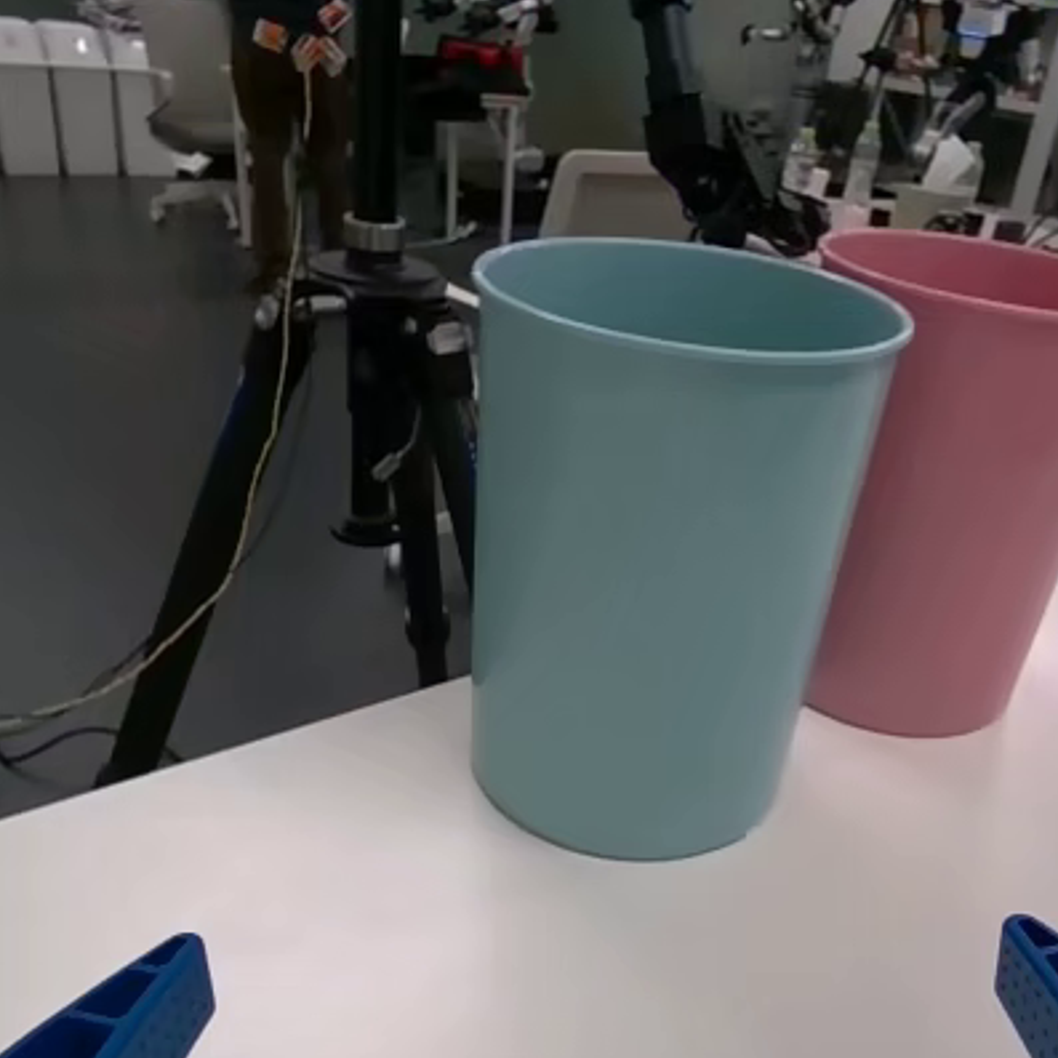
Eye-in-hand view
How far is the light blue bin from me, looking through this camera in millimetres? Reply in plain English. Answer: About 352 mm from the camera.
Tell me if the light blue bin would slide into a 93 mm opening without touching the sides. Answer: no
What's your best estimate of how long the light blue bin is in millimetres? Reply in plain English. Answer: Roughly 264 mm.
